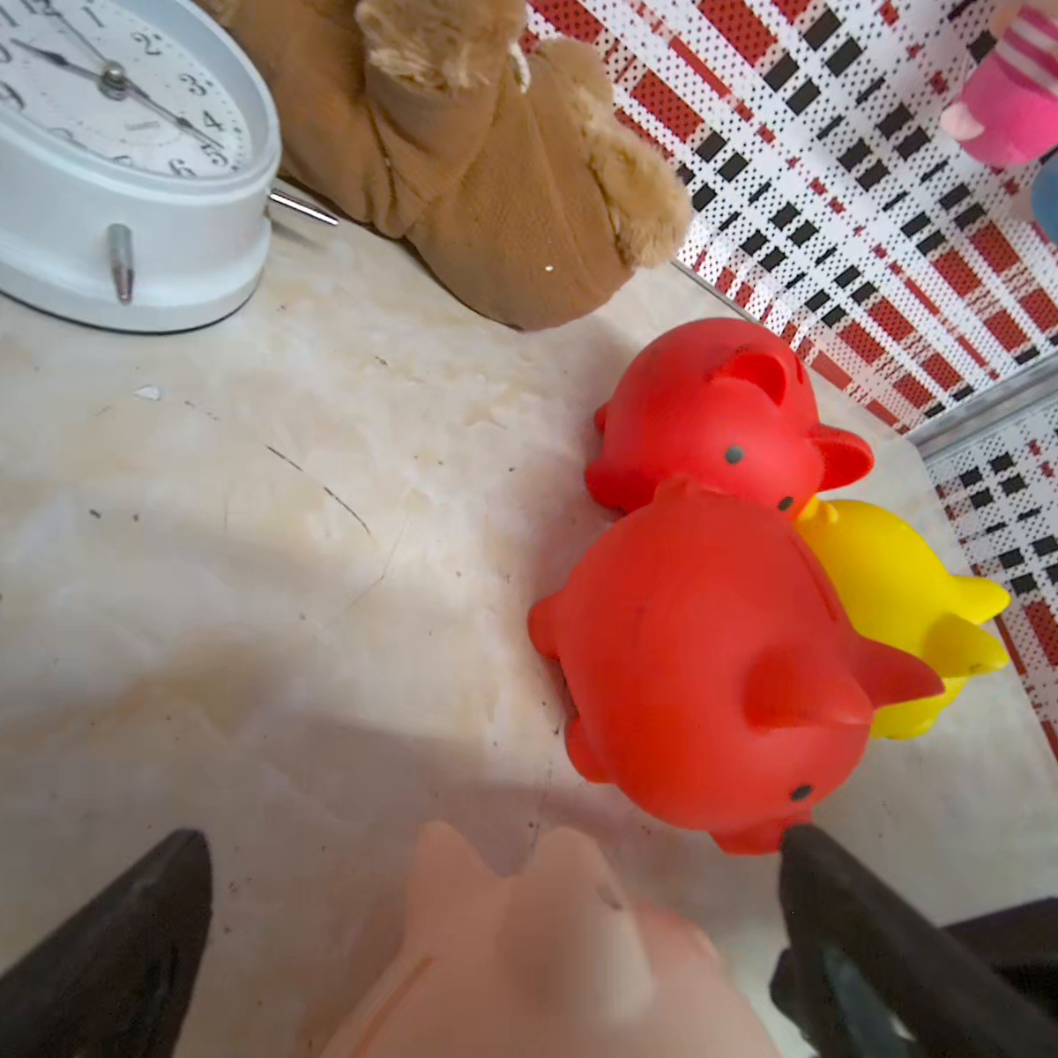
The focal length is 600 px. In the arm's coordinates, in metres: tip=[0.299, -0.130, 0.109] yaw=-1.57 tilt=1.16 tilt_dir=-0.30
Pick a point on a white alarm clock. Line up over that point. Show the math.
White alarm clock: at (79, 141)
Going straight down, the gripper lands at: (286, 900)
Error right in the picture ≈ -0.114 m
Error up in the picture ≈ 0.178 m
Picture right, in the arm's axes = (cos(yaw), sin(yaw)) = (cos(-1.57), sin(-1.57)) = (0.001, -1.000)
Picture up, in the arm's axes = (-sin(yaw), cos(yaw)) = (1.000, 0.001)
Move = error right × picture right + error up × picture up = -0.114 × (0.001, -1.000) + 0.178 × (1.000, 0.001) = (0.178, 0.114) m
Goal = tip + move = (0.299, -0.130) + (0.178, 0.114) = (0.477, -0.016) m
Distance to move = √(0.178² + 0.114²) = 0.211 m
Lined up to begin with (within 0.02 m)? 0.211 ≥ 0.02, so no
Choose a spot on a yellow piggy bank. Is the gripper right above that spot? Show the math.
Yellow piggy bank: at (920, 607)
Going straight down, the gripper lands at: (286, 900)
Error right in the picture ≈ 0.253 m
Error up in the picture ≈ 0.118 m
Picture right, in the arm's axes = (cos(yaw), sin(yaw)) = (cos(-1.57), sin(-1.57)) = (0.001, -1.000)
Picture up, in the arm's axes = (-sin(yaw), cos(yaw)) = (1.000, 0.001)
Move = error right × picture right + error up × picture up = 0.253 × (0.001, -1.000) + 0.118 × (1.000, 0.001) = (0.118, -0.253) m
Goal = tip + move = (0.299, -0.130) + (0.118, -0.253) = (0.417, -0.383) m
Distance to move = √(0.118² + (-0.253)²) = 0.279 m
Lined up (within 0.02 m)? 0.279 ≥ 0.02, so no
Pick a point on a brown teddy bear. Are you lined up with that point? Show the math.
Brown teddy bear: at (467, 145)
Going straight down, the gripper lands at: (286, 900)
Error right in the picture ≈ -0.002 m
Error up in the picture ≈ 0.243 m
Picture right, in the arm's axes = (cos(yaw), sin(yaw)) = (cos(-1.57), sin(-1.57)) = (0.001, -1.000)
Picture up, in the arm's axes = (-sin(yaw), cos(yaw)) = (1.000, 0.001)
Move = error right × picture right + error up × picture up = -0.002 × (0.001, -1.000) + 0.243 × (1.000, 0.001) = (0.243, 0.002) m
Goal = tip + move = (0.299, -0.130) + (0.243, 0.002) = (0.542, -0.128) m
Distance to move = √(0.243² + 0.002²) = 0.243 m
Lined up (within 0.02 m)? 0.243 ≥ 0.02, so no
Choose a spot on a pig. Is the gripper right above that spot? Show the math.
Pig: at (726, 681)
Going straight down, the gripper lands at: (286, 900)
Error right in the picture ≈ 0.099 m
Error up in the picture ≈ 0.054 m
Picture right, in the arm's axes = (cos(yaw), sin(yaw)) = (cos(-1.57), sin(-1.57)) = (0.001, -1.000)
Picture up, in the arm's axes = (-sin(yaw), cos(yaw)) = (1.000, 0.001)
Move = error right × picture right + error up × picture up = 0.099 × (0.001, -1.000) + 0.054 × (1.000, 0.001) = (0.054, -0.099) m
Goal = tip + move = (0.299, -0.130) + (0.054, -0.099) = (0.353, -0.229) m
Distance to move = √(0.054² + (-0.099)²) = 0.113 m
Lined up (within 0.02 m)? 0.113 ≥ 0.02, so no
